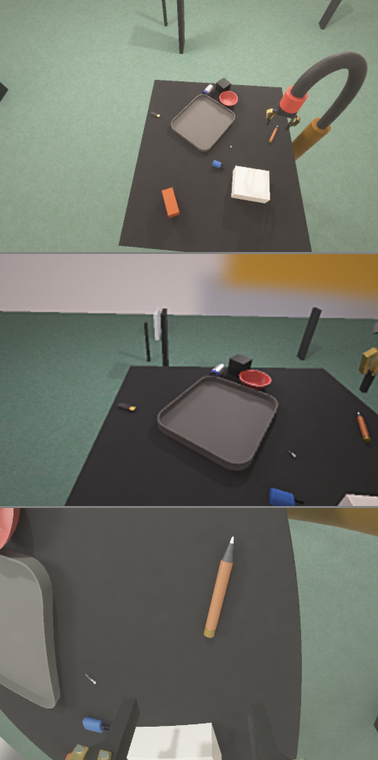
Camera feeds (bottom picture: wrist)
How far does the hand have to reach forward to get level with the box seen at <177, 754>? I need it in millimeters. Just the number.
70

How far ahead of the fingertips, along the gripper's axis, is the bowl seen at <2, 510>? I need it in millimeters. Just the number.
107

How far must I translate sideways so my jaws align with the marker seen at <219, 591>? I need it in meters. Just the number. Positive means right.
0.018

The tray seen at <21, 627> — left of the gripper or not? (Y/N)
Y

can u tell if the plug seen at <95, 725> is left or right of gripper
left

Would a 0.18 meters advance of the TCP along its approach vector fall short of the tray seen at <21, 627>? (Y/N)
N

